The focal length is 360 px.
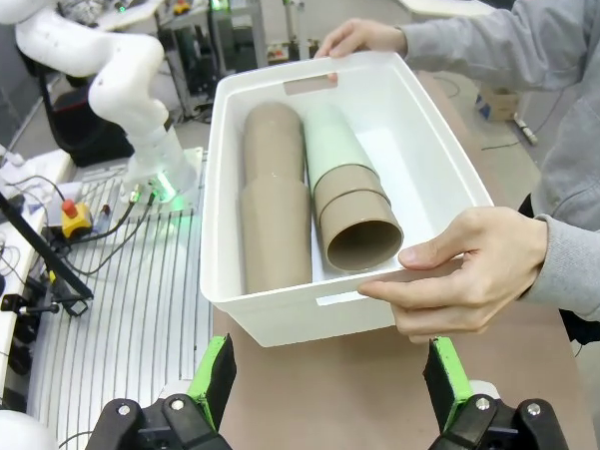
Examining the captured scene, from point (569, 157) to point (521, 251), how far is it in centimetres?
42.3

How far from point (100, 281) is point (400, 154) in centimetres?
73.4

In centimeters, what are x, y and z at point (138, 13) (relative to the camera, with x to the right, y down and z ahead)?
(-105.1, -138.9, 190.8)

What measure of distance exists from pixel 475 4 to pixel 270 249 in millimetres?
1934

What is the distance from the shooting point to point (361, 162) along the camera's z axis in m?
0.402

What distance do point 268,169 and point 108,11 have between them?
2.684m

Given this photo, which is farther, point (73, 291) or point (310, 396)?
point (73, 291)

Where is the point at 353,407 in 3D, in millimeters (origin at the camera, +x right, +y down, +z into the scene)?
(76, 258, 463)

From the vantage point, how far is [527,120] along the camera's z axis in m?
2.287

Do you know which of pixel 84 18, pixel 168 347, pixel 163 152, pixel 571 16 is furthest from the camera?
pixel 84 18

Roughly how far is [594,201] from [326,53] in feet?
1.538

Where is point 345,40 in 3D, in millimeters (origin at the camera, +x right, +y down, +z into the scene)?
(63, -259, 458)

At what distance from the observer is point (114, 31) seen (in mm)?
1891

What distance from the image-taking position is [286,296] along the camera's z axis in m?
0.282

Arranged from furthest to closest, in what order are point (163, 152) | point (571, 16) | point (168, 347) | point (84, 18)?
point (84, 18), point (163, 152), point (168, 347), point (571, 16)

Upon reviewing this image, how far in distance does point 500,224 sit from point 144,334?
71.2cm

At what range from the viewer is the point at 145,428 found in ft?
0.275

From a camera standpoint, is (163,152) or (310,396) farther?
(163,152)

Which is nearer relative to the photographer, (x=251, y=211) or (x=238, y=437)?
(x=251, y=211)

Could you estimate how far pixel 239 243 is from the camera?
0.386 meters

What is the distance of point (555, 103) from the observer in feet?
7.394

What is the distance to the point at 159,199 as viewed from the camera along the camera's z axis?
89.5 centimetres

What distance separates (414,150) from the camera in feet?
1.434
